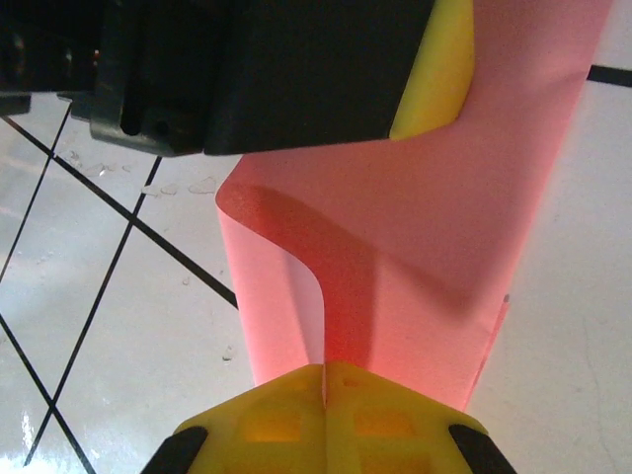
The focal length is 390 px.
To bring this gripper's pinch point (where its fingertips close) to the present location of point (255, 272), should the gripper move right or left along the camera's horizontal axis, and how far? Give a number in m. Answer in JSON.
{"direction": "left", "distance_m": 0.023}

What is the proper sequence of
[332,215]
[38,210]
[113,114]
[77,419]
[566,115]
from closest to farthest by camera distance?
[113,114], [566,115], [332,215], [77,419], [38,210]

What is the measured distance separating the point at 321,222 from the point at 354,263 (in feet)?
0.06

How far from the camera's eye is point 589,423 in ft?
0.27

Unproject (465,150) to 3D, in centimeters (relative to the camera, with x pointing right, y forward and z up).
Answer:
(4.0, 10.4, 2.4)

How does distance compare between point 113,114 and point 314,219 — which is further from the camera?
point 314,219

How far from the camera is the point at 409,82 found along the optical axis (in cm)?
7.7

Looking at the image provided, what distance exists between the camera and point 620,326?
3.21 inches

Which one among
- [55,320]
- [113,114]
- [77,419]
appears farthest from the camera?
[55,320]

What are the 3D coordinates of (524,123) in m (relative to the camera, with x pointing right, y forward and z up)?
(0.053, 0.098, 0.030)

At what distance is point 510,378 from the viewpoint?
9.1cm

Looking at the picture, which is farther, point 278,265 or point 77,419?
point 77,419

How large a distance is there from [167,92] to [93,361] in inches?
6.01

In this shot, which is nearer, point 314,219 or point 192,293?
point 314,219

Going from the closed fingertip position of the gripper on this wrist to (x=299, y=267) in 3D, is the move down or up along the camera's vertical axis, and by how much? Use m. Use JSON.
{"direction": "up", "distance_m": 0.026}

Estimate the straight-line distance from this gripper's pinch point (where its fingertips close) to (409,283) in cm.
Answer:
3.5

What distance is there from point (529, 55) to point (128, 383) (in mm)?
181

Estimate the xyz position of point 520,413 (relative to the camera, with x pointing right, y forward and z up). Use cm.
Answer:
(4.7, 8.8, -3.9)

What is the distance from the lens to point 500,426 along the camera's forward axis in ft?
0.30

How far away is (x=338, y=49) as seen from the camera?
69mm

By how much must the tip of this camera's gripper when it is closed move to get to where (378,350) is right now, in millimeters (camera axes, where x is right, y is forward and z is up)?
(15, 15, 4)

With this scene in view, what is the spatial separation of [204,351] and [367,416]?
8.7cm

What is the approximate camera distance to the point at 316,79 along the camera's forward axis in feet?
0.23

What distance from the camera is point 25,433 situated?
196mm

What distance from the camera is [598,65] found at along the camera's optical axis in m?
0.09

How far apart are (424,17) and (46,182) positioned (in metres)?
0.24

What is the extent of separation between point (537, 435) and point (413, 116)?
7.5 cm
